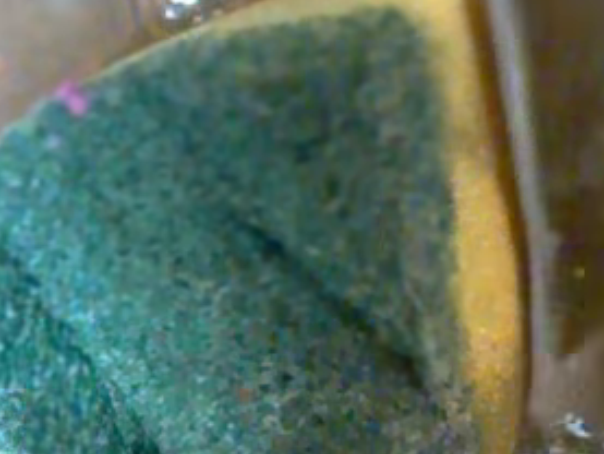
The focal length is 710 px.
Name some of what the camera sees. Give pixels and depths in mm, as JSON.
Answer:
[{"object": "sponge", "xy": [267, 315], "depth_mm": 80}]

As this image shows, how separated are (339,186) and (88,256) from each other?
0.030 meters

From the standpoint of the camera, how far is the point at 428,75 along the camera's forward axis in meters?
0.076

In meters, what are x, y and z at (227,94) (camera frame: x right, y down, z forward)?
(-0.008, -0.014, 0.078)

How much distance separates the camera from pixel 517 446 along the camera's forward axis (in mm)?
88

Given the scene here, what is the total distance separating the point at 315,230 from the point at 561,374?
0.037 m

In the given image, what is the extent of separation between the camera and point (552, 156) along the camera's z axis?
0.079 metres

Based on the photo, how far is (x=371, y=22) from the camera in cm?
7.5

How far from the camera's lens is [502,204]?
8.0 cm

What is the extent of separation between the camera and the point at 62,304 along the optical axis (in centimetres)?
8.5

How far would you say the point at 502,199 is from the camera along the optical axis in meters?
0.080

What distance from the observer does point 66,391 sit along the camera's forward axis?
0.285 ft

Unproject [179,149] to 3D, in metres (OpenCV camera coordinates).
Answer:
(-0.013, -0.008, 0.080)

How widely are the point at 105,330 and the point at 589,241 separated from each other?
0.058 m
